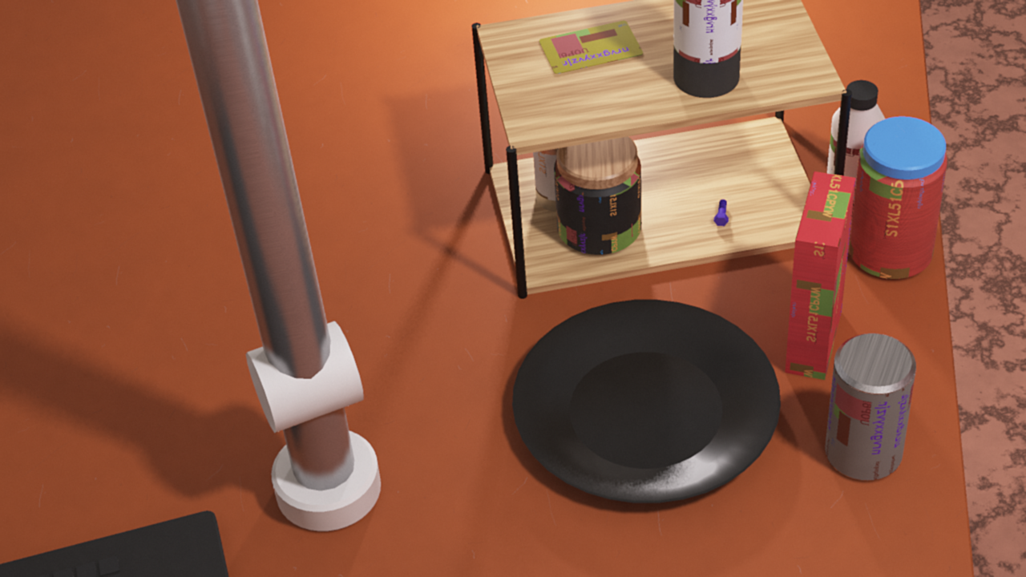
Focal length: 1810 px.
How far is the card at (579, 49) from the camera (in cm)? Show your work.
Actual size ≈ 8.5 cm
Endpoints: (547, 56), (634, 37)
Apparent size = sqrt((634 - 547)^2 + (56 - 37)^2) = 89 px
Distance from the camera = focal length * actual size / apparent size = 1810 * 8.5 / 89 = 172.9 cm
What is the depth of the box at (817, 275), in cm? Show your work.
Actual size ≈ 18.8 cm
Endpoints: (807, 376), (829, 173)
Apparent size = sqrt((829 - 807)^2 + (376 - 173)^2) = 204 px
Distance from the camera = focal length * actual size / apparent size = 1810 * 18.8 / 204 = 166.8 cm
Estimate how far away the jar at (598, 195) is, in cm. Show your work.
Actual size ≈ 8.1 cm
Endpoints: (555, 198), (641, 194)
Apparent size = sqrt((641 - 555)^2 + (198 - 194)^2) = 86 px
Distance from the camera = focal length * actual size / apparent size = 1810 * 8.1 / 86 = 170.5 cm
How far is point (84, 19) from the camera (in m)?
2.06
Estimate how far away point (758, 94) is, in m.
1.62
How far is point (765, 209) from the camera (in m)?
1.77
